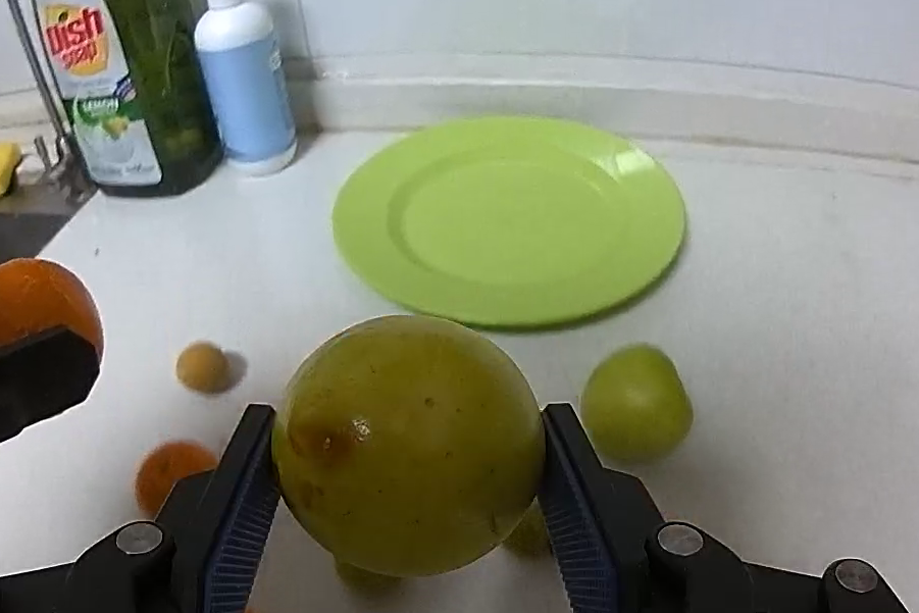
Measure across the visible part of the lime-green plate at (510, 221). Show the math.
Physical size ≈ 21.8 cm
Opposite edges: (332, 223), (687, 223)
Size in pixels = 687 − 332 = 355 px
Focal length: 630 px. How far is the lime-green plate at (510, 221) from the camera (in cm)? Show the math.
Distance from the camera = focal length × physical size / size in pixels = 630 × 21.8 / 355 = 38.7 cm
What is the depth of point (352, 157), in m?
0.495
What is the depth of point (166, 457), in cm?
24.1
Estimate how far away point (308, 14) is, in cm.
48.9
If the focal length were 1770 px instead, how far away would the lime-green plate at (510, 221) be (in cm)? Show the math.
Distance from the camera = focal length × physical size / size in pixels = 1770 × 21.8 / 355 = 108.7 cm
